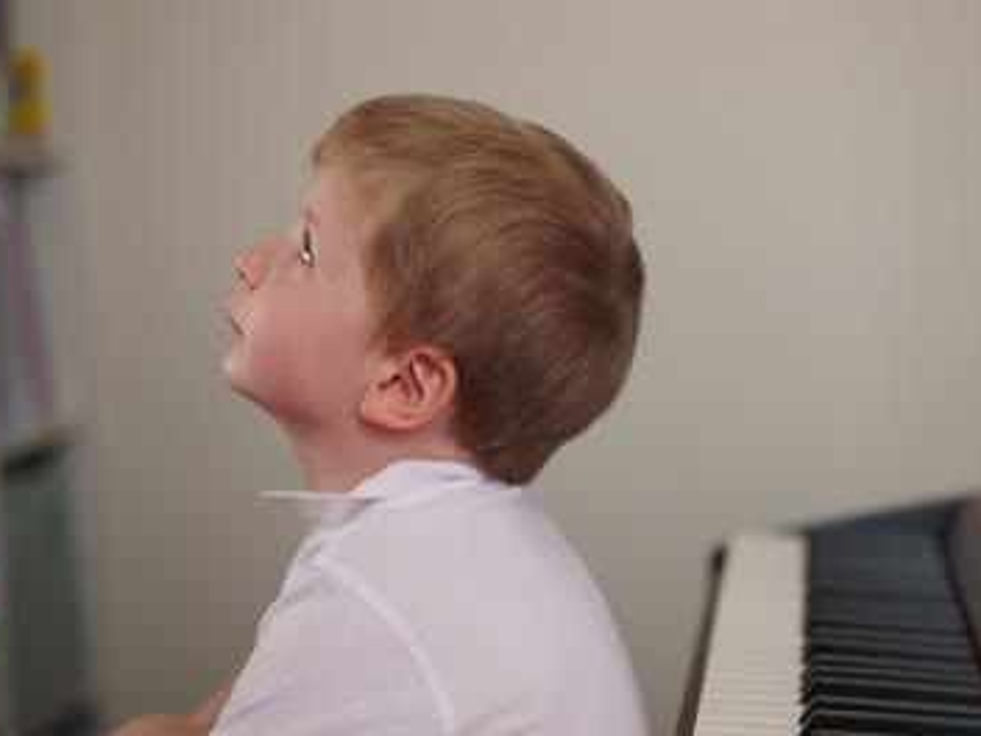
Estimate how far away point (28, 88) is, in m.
2.34
